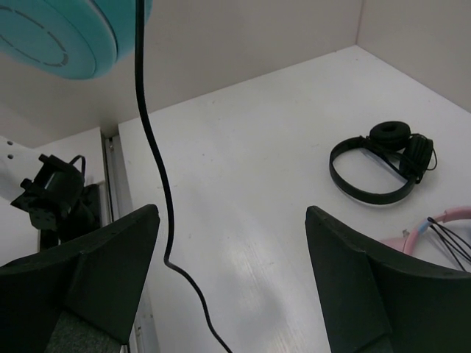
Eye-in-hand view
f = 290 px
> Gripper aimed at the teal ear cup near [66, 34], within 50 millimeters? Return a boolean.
false
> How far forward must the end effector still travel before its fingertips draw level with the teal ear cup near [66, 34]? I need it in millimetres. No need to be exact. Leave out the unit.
51
